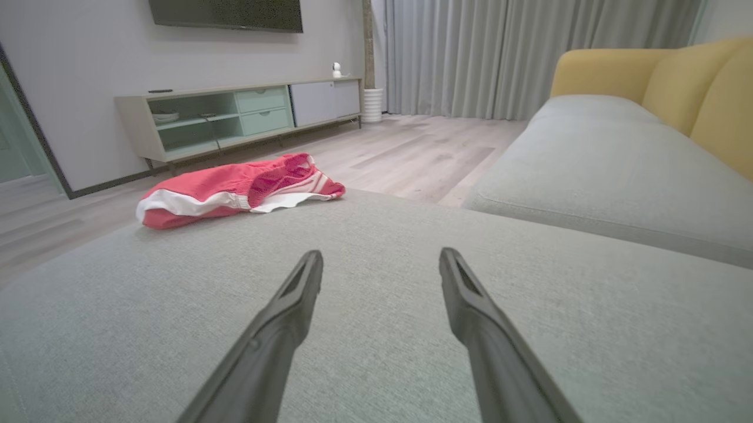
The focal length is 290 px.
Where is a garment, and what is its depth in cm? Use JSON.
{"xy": [255, 187], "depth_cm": 44.6}
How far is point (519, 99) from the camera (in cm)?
321.6
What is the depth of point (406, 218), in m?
0.397
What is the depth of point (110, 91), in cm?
163.6
